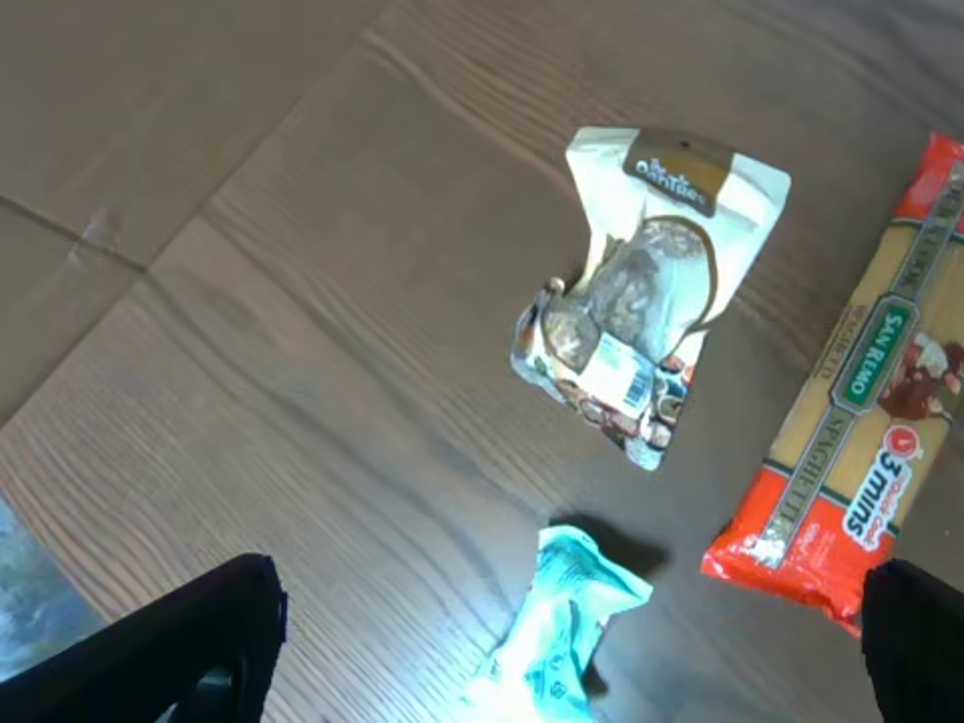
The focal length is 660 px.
- Looking at the image, is the teal packet @ 523,689 situated on the gripper's left or right?
- Left
- What lateral offset separates the red spaghetti packet @ 810,535 from the gripper's fingertips?
- Right by 14.0 cm
- How deep is the teal packet @ 523,689 relative to the fingertips, in the gripper's pointing direction?
- 18.2 cm
